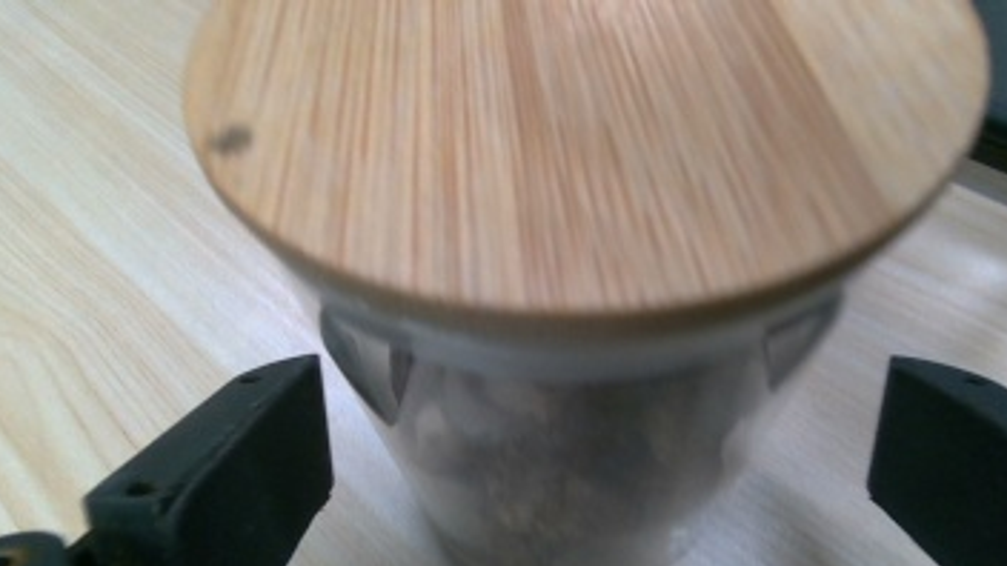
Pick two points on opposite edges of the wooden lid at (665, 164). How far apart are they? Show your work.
Real size ≈ 5.3 cm
Edges: (204, 164), (954, 164)
Apparent size = 954 - 204 = 750 px
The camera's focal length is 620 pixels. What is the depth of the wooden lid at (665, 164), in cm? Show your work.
Distance from the camera = focal length · real size / apparent size = 620 · 5.3 / 750 = 4.4 cm
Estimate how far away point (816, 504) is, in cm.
11.7
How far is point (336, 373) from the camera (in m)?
0.14
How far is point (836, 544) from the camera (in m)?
0.11
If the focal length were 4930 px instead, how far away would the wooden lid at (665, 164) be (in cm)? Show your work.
Distance from the camera = focal length · real size / apparent size = 4930 · 5.3 / 750 = 34.8 cm
